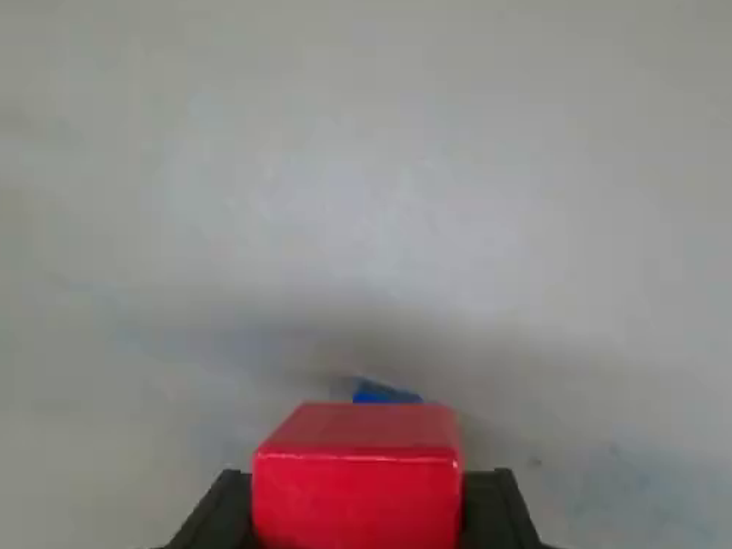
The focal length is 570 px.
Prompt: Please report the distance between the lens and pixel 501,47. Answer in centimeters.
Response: 28.1

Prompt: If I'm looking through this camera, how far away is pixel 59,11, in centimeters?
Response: 29.4

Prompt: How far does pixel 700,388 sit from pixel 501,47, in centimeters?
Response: 19.6

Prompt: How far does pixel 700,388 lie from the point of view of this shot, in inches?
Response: 10.7

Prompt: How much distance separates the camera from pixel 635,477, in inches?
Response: 10.7

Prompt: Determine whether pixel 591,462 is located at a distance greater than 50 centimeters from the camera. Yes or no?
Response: no

